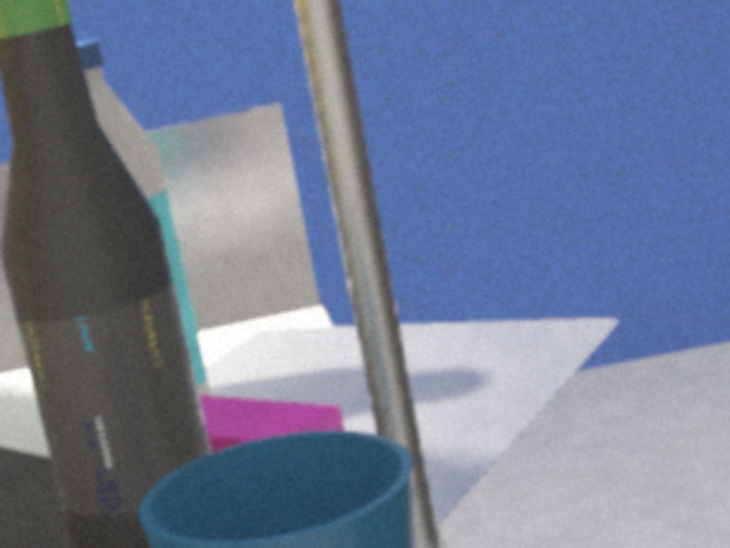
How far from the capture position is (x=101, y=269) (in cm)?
48.4

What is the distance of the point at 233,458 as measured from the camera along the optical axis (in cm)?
42.5

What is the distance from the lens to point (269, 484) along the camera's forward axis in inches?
16.87

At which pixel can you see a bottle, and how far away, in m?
[89, 302], 0.485 m

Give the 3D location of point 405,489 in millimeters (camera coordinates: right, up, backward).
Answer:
(11, -57, -379)

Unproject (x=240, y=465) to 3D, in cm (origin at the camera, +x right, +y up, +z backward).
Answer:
(-3.8, -5.8, -42.6)

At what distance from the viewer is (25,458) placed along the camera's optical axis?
27.75 inches

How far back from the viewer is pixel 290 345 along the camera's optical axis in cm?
83.5

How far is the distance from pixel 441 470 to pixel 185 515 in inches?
8.61

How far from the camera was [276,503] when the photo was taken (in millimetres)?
429

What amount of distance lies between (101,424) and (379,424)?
0.335 ft

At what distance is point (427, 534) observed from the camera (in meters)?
0.531

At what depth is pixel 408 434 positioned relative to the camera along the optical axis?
52.1cm
